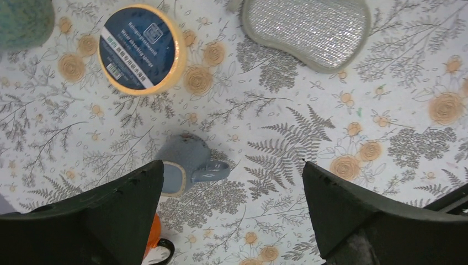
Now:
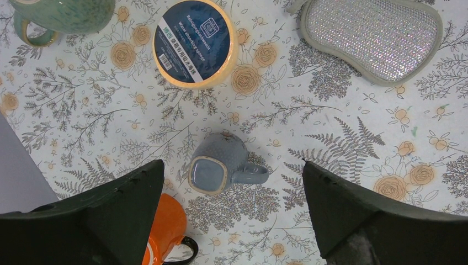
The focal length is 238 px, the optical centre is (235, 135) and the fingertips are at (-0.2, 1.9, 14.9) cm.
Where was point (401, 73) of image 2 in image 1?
[340, 59]
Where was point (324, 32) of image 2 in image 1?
[265, 27]
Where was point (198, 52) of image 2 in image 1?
[146, 59]
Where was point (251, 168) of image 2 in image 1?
[213, 165]
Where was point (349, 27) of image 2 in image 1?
[287, 20]
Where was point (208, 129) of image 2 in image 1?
[168, 132]
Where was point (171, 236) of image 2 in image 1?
[148, 239]
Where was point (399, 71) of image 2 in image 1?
[338, 58]
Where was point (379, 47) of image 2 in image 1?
[318, 37]
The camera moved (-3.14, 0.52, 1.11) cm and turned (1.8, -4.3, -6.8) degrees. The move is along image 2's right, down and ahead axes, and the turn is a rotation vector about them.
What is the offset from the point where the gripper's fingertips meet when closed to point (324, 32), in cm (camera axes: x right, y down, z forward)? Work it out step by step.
Match in image 1: (265, 27)
Lens distortion: small
Without the rotation = (265, 27) rotated by (-1.8, 4.3, 6.8) degrees = (295, 40)
Shift in x = 295 - 324 = -29 px
Pixels from centre = 295 - 235 = 60 px
Depth = (focal length * move right - pixels from centre * move ahead) / shift = (238 * (-3.14) - 60 * 1.11) / (-29) = (-747.32 - 66.6) / (-29) = -813.92 / (-29) = 28.1 cm
Right of the camera ≈ 10.7 cm
Down from the camera ≈ -12.2 cm
From the fingertips = (right, down, depth) - fingertips = (10.7, -12.2, 28.1) - (-0.2, 1.9, 14.9) = (10.9, -14.1, 13.2) cm
If I closed now, would that point be between the fingertips? no
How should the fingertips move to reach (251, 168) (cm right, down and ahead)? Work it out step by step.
Match in image 1: (213, 165)
Lens distortion: small
Without the rotation = (213, 165) rotated by (-1.8, 4.3, 6.8) degrees = (227, 171)
Shift in x = 227 - 251 = -24 px
Pixels from centre = 227 - 235 = -8 px
Depth = (focal length * move right - pixels from centre * move ahead) / shift = (238 * (-3.14) - (-8) * 1.11) / (-24) = (-747.32 - (-8.88)) / (-24) = -738.44 / (-24) = 30.8 cm
Right of the camera = (x - centre x) * depth / focal length = (251 - 235) * 30.8 / 238 = 2.1 cm
Down from the camera = (y - centre y) * depth / focal length = (168 - 135) * 30.8 / 238 = 4.3 cm
From the fingertips = (right, down, depth) - fingertips = (2.1, 4.3, 30.8) - (-0.2, 1.9, 14.9) = (2.3, 2.4, 15.9) cm
If I closed now, would that point be between the fingertips? no
